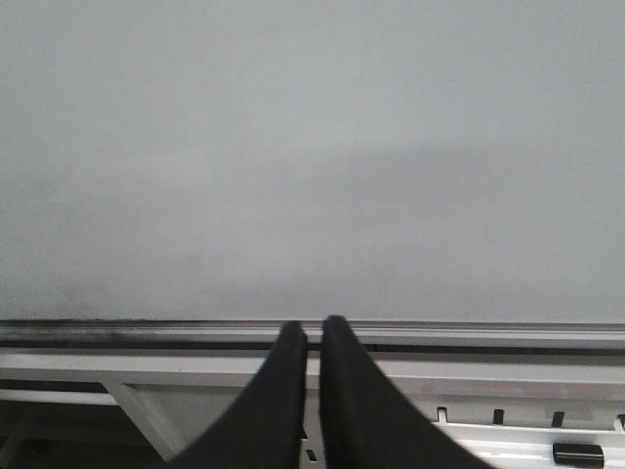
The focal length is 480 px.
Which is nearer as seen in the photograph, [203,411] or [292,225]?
[292,225]

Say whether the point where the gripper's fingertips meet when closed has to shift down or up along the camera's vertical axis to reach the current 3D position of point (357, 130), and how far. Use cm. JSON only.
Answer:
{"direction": "up", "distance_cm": 7.4}

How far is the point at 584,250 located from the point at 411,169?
0.097 metres

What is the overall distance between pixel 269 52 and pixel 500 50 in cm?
9.1

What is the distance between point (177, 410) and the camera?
424 millimetres

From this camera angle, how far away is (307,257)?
0.880ft

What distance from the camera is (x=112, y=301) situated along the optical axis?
0.325 m

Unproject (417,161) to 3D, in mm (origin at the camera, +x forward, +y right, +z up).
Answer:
(220, 46, 29)

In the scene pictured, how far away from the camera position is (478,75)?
0.191 m

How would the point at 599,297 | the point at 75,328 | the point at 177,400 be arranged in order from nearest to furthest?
the point at 599,297 < the point at 75,328 < the point at 177,400

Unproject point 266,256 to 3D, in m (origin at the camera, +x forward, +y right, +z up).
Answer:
(0.273, -0.029, -0.018)

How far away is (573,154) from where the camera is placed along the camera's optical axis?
20.6 centimetres

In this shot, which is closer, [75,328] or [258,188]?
[258,188]

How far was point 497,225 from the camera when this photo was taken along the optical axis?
0.770 feet

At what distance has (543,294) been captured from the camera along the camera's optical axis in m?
0.259

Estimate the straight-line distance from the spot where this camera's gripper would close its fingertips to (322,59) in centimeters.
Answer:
12.7

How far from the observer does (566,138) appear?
201 millimetres

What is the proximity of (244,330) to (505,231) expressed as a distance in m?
0.176

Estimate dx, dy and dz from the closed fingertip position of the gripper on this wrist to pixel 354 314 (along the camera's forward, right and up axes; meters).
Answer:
(0.177, 0.023, -0.023)

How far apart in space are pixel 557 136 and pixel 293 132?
11.3 centimetres

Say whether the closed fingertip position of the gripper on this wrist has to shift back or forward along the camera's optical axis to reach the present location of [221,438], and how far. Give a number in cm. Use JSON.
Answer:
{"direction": "back", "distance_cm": 4.9}

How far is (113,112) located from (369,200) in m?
0.130

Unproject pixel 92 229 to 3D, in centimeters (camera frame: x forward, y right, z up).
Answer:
(28.2, -13.1, -0.3)

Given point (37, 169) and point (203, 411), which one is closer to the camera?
point (37, 169)

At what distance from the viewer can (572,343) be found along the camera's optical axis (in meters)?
0.273

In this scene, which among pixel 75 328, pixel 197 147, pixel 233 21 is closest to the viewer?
pixel 233 21

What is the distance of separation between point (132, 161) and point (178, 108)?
44mm
